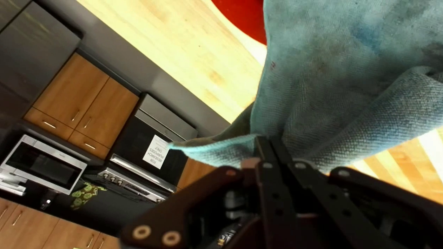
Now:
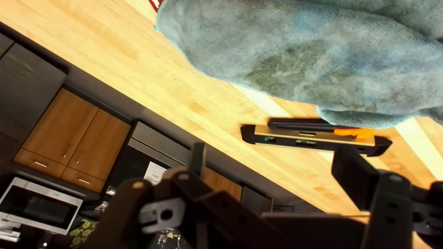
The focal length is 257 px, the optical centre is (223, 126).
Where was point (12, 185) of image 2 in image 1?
[21, 142]
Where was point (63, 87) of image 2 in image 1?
[76, 51]
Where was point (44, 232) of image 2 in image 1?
[47, 190]
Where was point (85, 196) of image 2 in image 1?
[89, 160]
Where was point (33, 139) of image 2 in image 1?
[43, 99]
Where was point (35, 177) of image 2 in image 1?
[43, 137]
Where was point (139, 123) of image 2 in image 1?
[147, 96]
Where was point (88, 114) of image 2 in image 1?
[98, 81]
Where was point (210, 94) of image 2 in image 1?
[231, 64]
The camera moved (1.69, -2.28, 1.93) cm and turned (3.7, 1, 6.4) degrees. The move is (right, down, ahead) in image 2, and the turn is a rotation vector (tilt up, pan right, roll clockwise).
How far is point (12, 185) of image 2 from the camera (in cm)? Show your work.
In image 1: (21, 142)
Lens distortion: small
Corrected for the turn = (21, 142) rotated by (-3.7, -1, -6.4) degrees = (16, 182)
Parallax in x = 16 − 12 = 4 px, too small to triangulate
Depth ≈ 212.6 cm
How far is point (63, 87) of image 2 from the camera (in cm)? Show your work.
In image 1: (76, 51)
Lens distortion: small
Corrected for the turn = (76, 51) rotated by (-3.7, -1, -6.4) degrees = (66, 85)
Parallax in x = 66 − 63 = 3 px, too small to triangulate
Depth ≈ 250.0 cm
